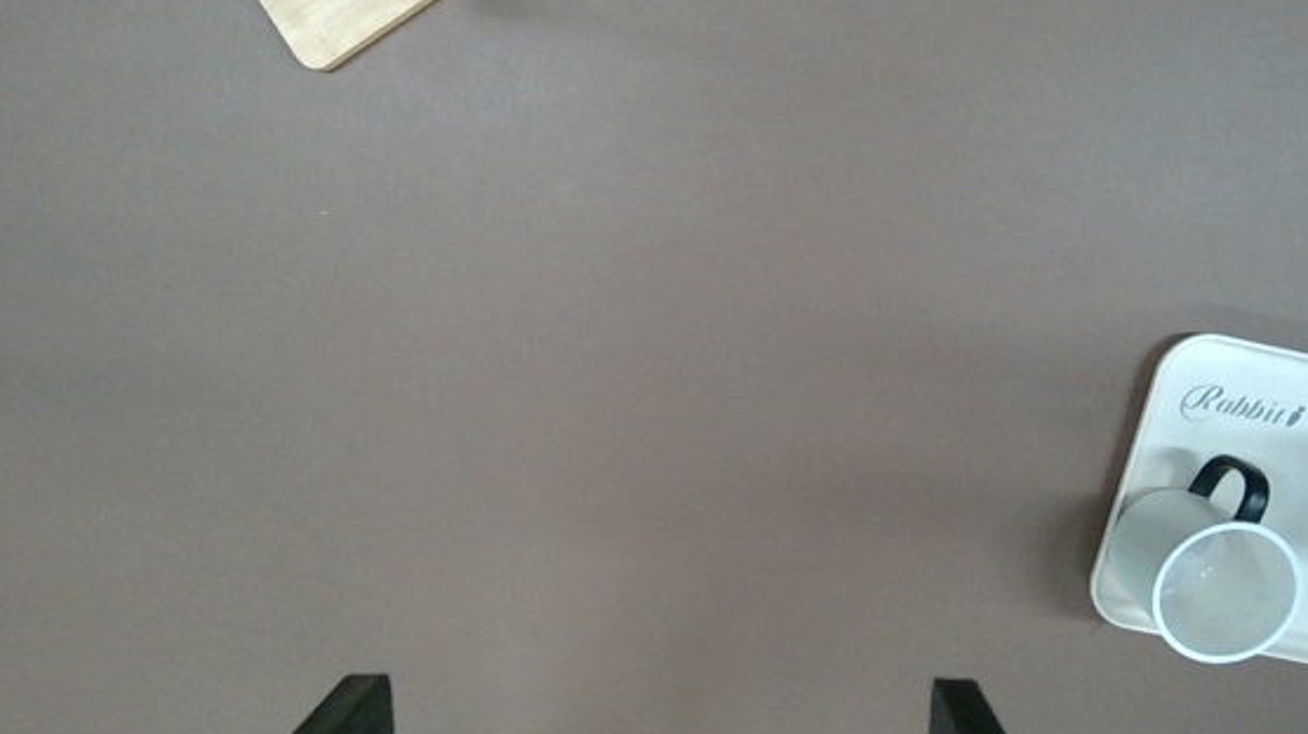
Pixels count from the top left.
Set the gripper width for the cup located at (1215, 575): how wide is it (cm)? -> approximately 9.2cm
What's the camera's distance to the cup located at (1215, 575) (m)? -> approximately 0.644m
